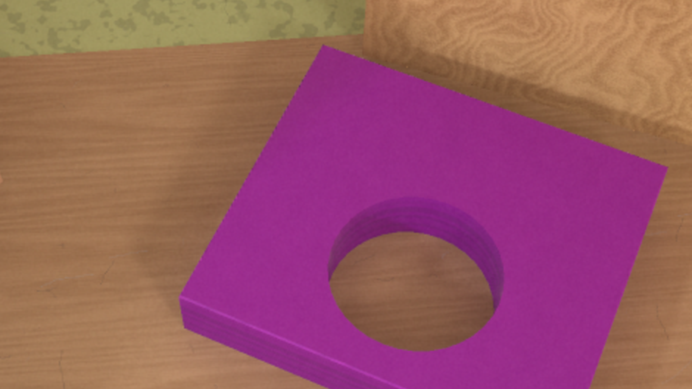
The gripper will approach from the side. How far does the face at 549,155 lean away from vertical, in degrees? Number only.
90
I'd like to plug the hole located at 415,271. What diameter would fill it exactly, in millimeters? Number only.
44
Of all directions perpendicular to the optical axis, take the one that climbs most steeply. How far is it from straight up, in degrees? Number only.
57
